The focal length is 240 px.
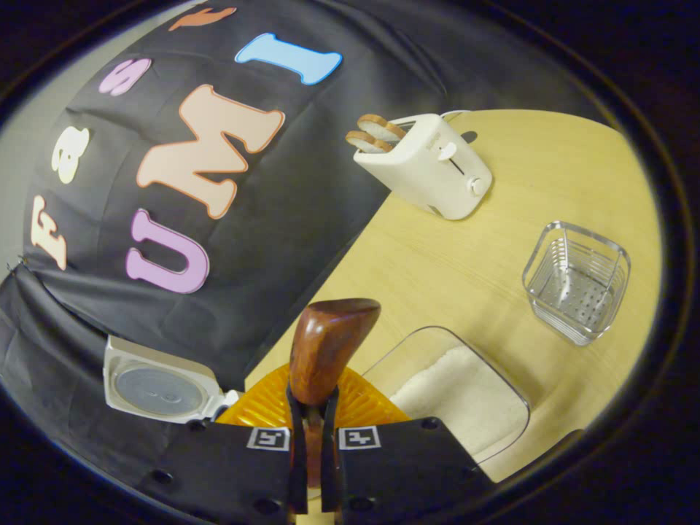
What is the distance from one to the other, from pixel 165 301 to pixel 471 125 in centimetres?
106.3

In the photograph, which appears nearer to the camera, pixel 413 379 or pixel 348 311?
pixel 348 311

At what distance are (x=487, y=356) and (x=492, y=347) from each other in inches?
0.54

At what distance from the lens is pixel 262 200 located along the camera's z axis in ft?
1.80

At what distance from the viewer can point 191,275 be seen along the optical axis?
556 mm

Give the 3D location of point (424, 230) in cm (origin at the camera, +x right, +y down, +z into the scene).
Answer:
(15.1, -7.1, 44.6)

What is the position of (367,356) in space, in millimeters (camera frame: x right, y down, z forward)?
(36, 183, 375)

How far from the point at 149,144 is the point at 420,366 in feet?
2.72

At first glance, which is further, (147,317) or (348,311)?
(147,317)

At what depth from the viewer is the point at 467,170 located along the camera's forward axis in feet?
0.95

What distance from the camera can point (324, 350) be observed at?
7.8 centimetres

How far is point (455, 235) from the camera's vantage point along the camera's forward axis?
38.1 cm

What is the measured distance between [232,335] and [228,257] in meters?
0.30

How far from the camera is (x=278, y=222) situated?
0.58 m

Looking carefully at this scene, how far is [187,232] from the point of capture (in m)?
0.51

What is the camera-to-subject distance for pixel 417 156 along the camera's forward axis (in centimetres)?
28.0

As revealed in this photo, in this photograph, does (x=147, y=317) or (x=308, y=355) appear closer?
(x=308, y=355)
